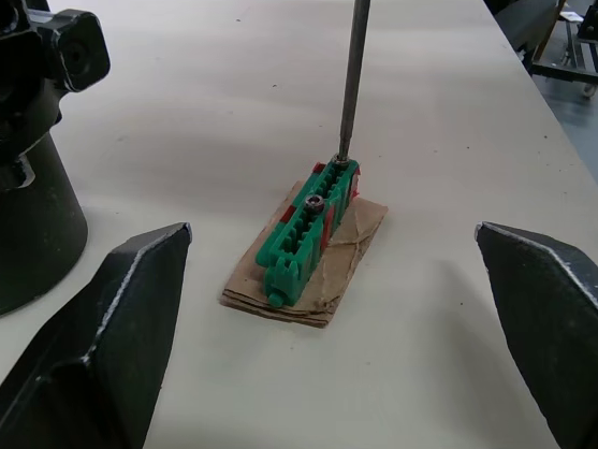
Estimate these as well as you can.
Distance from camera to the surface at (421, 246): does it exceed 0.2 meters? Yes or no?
No.

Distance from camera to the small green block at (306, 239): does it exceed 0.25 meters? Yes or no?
No.

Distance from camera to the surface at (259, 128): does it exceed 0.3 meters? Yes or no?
No.

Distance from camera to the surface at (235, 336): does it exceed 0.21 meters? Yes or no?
No.

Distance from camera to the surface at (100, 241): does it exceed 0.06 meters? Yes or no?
Yes.

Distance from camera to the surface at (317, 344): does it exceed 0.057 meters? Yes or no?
Yes.

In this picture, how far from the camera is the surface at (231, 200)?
0.132 meters.

